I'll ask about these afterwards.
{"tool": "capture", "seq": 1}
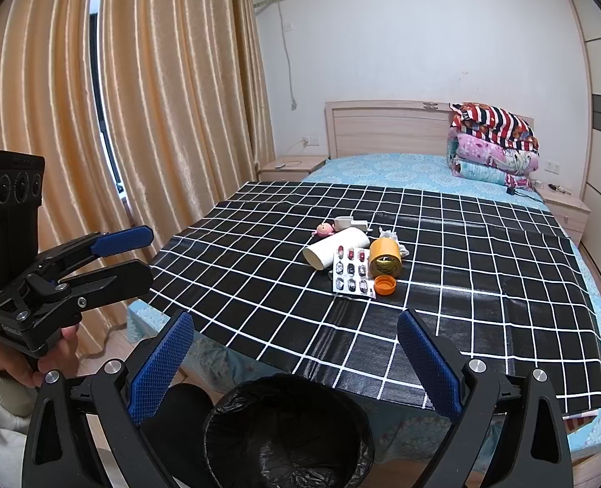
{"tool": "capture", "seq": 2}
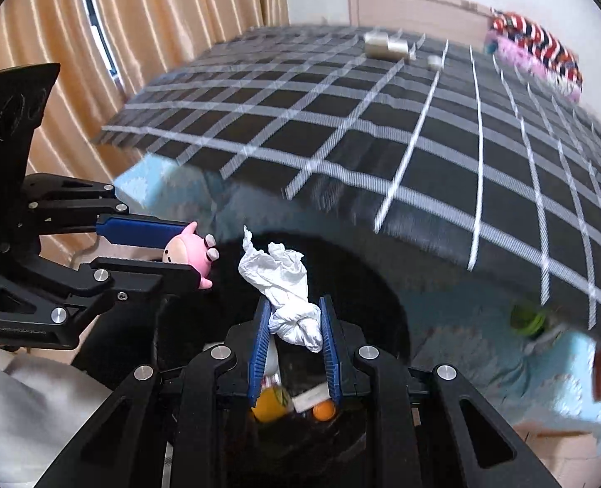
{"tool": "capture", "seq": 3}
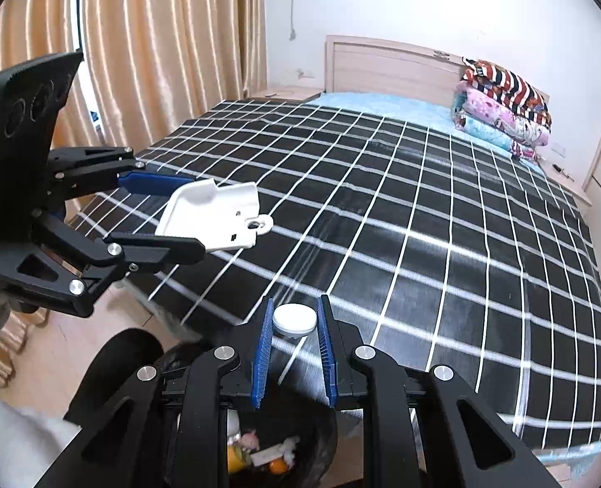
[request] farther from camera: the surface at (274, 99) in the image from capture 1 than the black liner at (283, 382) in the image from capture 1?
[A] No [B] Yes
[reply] [B] Yes
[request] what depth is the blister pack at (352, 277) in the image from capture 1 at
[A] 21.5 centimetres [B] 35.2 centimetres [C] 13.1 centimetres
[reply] [B] 35.2 centimetres
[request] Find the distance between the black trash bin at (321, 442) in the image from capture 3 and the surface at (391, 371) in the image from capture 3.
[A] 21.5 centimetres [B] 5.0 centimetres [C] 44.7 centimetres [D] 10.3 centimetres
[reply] [A] 21.5 centimetres
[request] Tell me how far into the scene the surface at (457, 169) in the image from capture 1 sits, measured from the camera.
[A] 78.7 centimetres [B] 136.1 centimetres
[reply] [B] 136.1 centimetres
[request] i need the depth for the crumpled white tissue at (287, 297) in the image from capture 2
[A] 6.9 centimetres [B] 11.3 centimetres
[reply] [B] 11.3 centimetres
